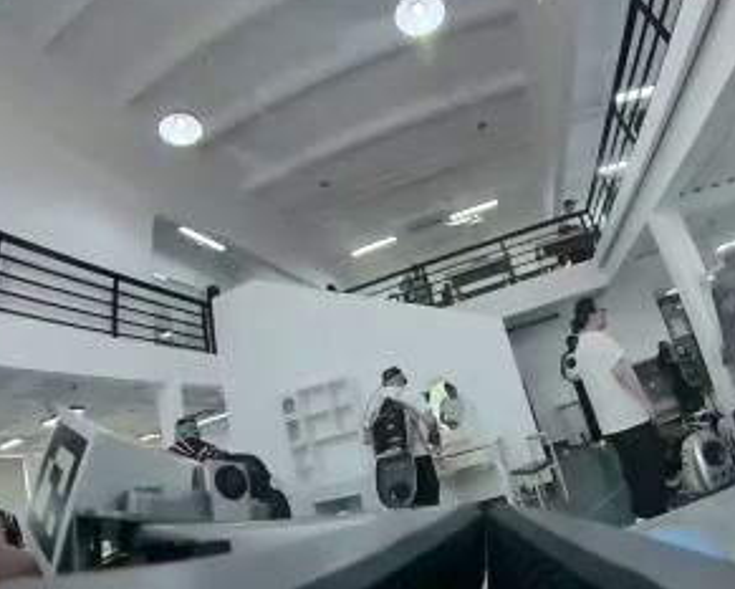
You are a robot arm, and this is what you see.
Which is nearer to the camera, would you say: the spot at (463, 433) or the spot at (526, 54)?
That's the spot at (463, 433).
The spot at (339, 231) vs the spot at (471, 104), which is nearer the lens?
That's the spot at (471, 104).
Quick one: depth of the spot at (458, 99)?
Its depth is about 5.74 m.
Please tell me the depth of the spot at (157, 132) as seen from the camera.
Roughly 5.58 m.
